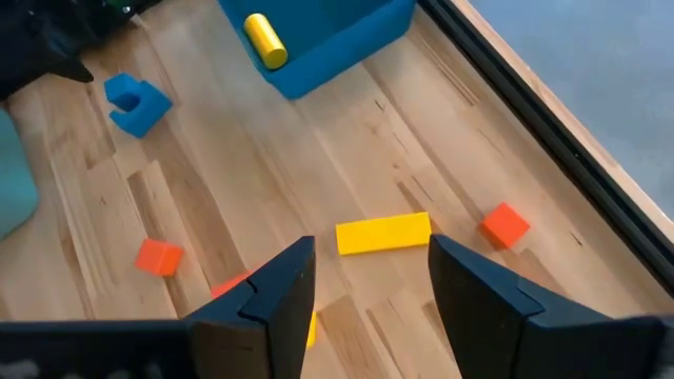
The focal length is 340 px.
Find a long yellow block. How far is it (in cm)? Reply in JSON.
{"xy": [383, 232], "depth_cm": 32.7}
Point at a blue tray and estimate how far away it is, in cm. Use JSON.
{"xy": [348, 38], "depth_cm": 34.2}
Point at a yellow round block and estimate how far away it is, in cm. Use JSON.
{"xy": [264, 39], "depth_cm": 38.9}
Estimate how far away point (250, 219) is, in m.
0.370
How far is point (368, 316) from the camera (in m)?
0.325
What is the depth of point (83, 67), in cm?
29.8
